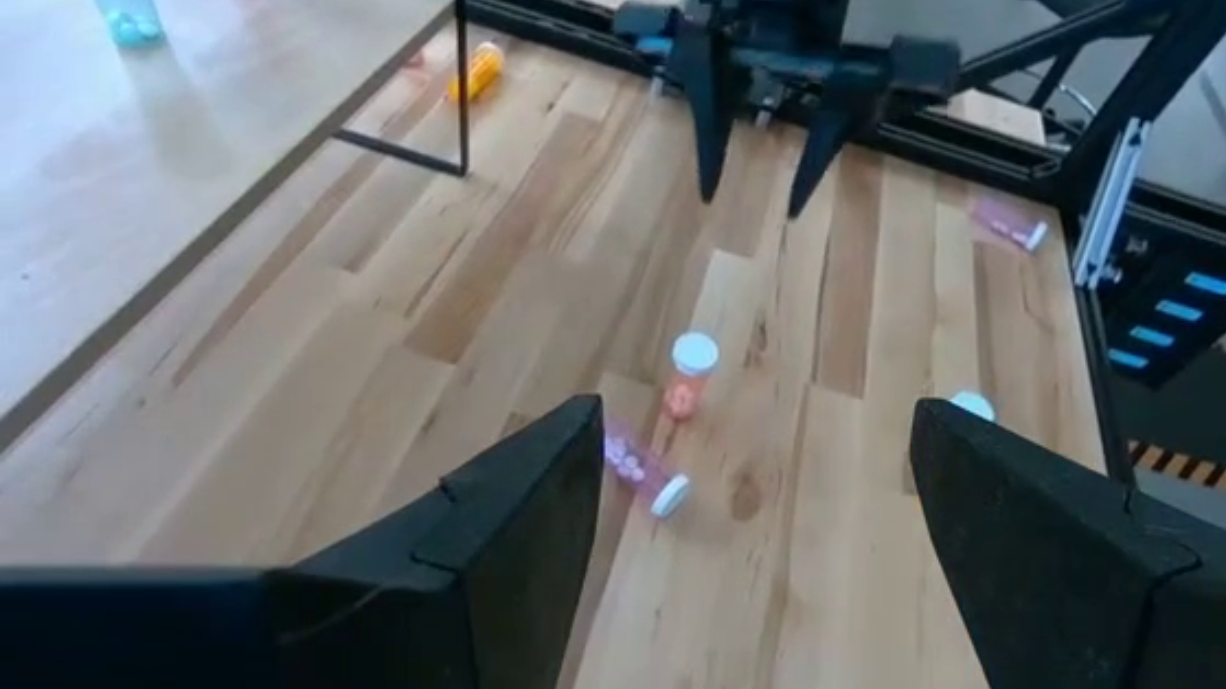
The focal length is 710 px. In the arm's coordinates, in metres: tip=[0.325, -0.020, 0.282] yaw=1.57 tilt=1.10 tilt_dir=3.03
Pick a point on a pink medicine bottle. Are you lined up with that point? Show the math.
Pink medicine bottle: pixel (694, 347)
Spot straight below the gripper: below the image
Error right in the image ≈ 0.030 m
Error up in the image ≈ 0.209 m
Image right, in the arm's axes = (cos(yaw), sin(yaw)) = (cos(1.57), sin(1.57)) = (0.001, 1.000)
Image up, in the arm's axes = (-sin(yaw), cos(yaw)) = (-1.000, 0.001)
Move = error right × image right + error up × image up = 0.030 × (0.001, 1.000) + 0.209 × (-1.000, 0.001) = (-0.209, 0.030) m
Target = tip + move = (0.325, -0.020) + (-0.209, 0.030) = (0.116, 0.010) m
Distance to move = √((-0.209)² + 0.030²) = 0.211 m
Lined up (within 0.02 m)? 0.211 ≥ 0.02, so no
